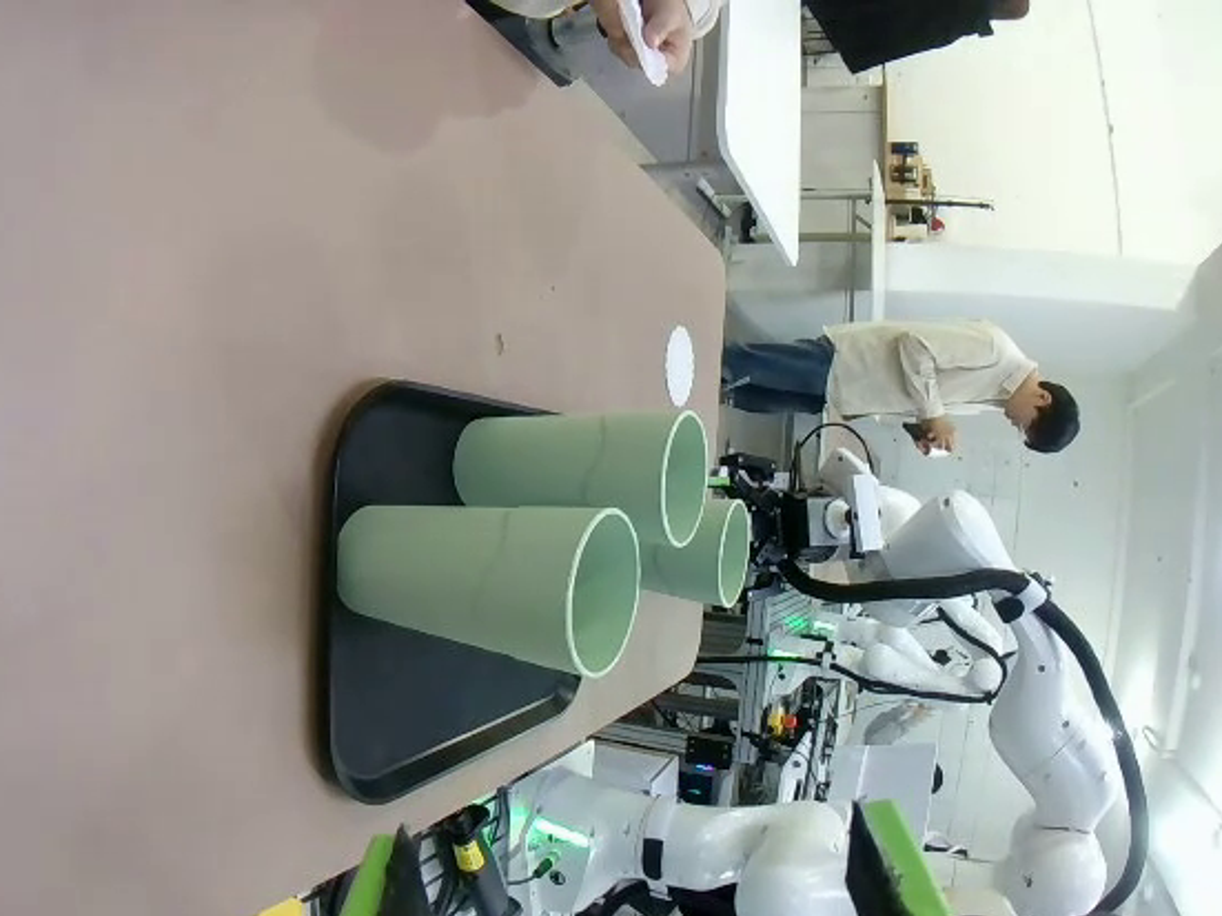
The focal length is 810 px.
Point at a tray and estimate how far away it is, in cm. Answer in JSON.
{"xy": [413, 704], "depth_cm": 52.3}
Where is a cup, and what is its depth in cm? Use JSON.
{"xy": [533, 582], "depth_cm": 37.3}
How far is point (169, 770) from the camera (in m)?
0.335
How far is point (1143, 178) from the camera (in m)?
3.376
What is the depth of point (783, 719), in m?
2.631
